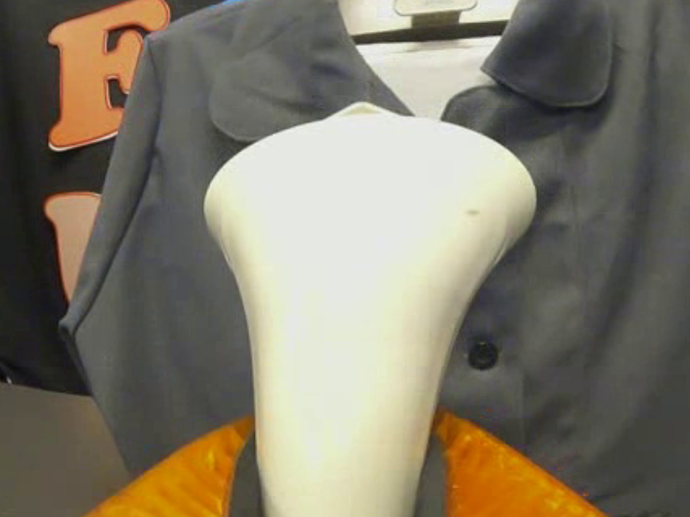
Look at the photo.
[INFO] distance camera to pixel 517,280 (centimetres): 24
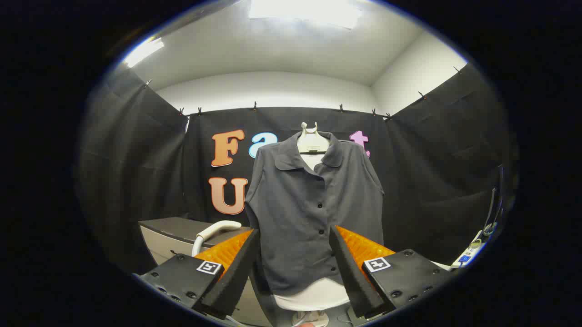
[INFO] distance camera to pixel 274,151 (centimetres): 49
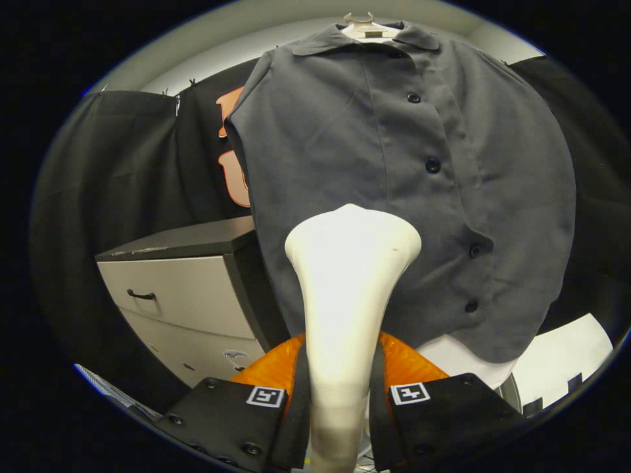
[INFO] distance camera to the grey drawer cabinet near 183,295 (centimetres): 29
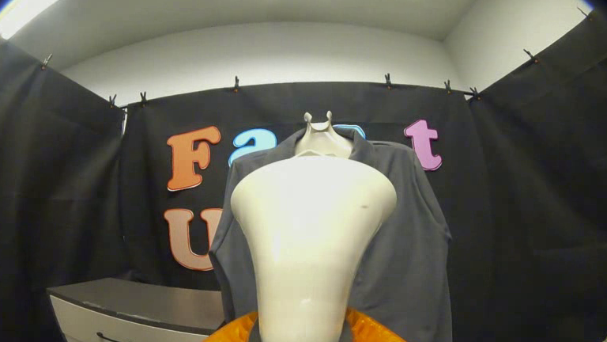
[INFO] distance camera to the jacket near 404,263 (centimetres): 42
